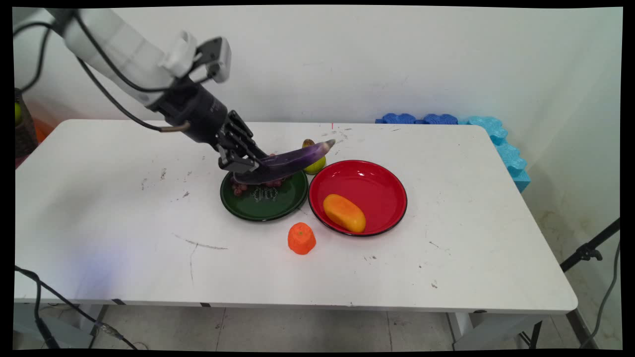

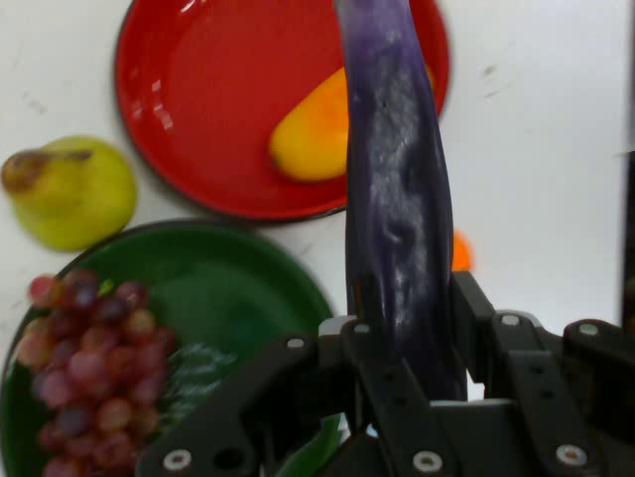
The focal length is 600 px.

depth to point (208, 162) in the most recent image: 43.6 centimetres
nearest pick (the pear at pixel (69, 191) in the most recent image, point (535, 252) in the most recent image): the pear at pixel (69, 191) in the most recent image
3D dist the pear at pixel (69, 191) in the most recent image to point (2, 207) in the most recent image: 11.0 centimetres
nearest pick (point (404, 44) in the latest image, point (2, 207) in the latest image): point (404, 44) in the latest image
